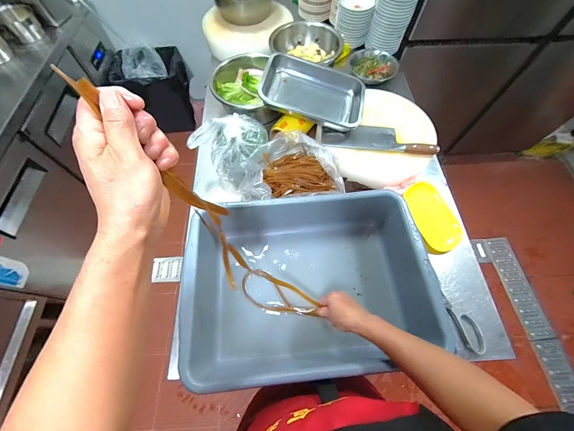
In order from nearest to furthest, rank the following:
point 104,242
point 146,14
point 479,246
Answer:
point 104,242
point 146,14
point 479,246

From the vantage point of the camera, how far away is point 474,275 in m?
0.64

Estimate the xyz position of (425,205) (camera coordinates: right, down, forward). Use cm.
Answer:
(39.1, -2.8, 68.5)

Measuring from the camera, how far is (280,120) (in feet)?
2.40

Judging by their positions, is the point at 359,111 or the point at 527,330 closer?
the point at 359,111

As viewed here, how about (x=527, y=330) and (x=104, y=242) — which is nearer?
(x=104, y=242)

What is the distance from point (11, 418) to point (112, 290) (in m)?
0.11

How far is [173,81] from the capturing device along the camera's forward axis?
1.40 meters

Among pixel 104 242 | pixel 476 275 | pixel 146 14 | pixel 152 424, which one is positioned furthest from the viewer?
pixel 146 14

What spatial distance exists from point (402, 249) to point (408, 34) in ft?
2.52

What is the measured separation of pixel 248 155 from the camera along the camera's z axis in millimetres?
657

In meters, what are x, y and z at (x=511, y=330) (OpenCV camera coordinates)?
(1.266, 0.649, 1.368)

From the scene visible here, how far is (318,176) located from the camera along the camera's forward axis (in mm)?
688

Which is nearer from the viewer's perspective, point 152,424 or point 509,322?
point 152,424

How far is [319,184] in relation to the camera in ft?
2.22

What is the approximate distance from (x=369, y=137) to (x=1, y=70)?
141.7 centimetres

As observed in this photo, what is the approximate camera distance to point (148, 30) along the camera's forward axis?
4.451 feet

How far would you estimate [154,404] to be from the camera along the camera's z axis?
1079 mm

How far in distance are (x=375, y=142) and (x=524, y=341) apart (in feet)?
4.92

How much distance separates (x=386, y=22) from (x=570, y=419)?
1.03 metres

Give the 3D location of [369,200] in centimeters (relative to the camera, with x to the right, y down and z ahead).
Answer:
(20.4, -3.8, 60.3)

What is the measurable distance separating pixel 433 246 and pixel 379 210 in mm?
197

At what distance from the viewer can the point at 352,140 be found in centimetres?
73.4
